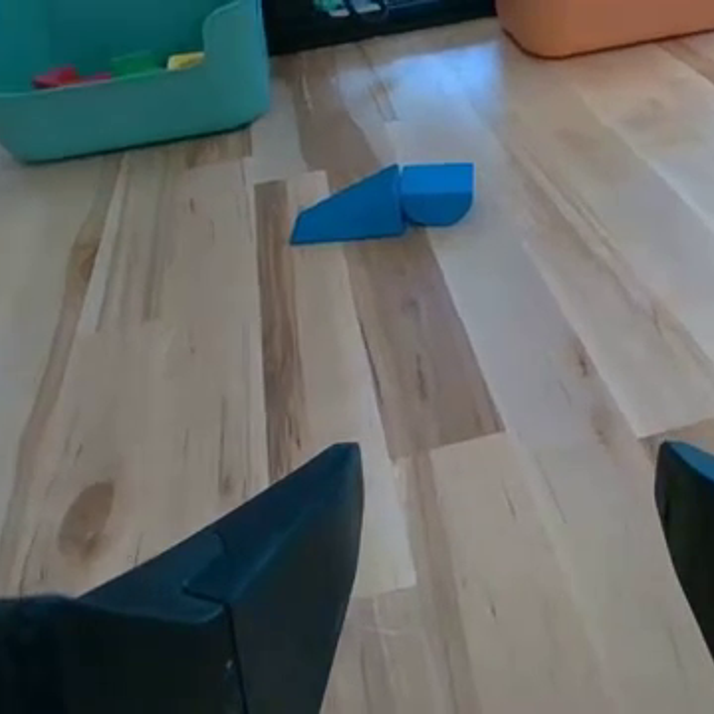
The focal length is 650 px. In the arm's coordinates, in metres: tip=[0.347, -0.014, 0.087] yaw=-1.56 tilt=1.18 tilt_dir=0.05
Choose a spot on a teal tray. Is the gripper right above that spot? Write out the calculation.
Teal tray: pixel (108, 90)
Going straight down, the gripper lands at: (530, 689)
Error right in the picture ≈ -0.236 m
Error up in the picture ≈ 0.347 m
Picture right, in the arm's axes = (cos(yaw), sin(yaw)) = (cos(-1.56), sin(-1.56)) = (0.011, -1.000)
Picture up, in the arm's axes = (-sin(yaw), cos(yaw)) = (1.000, 0.011)
Move = error right × picture right + error up × picture up = -0.236 × (0.011, -1.000) + 0.347 × (1.000, 0.011) = (0.344, 0.240) m
Goal = tip + move = (0.347, -0.014) + (0.344, 0.240) = (0.691, 0.226) m
Distance to move = √(0.344² + 0.240²) = 0.419 m
Lined up (within 0.02 m)? 0.419 ≥ 0.02, so no
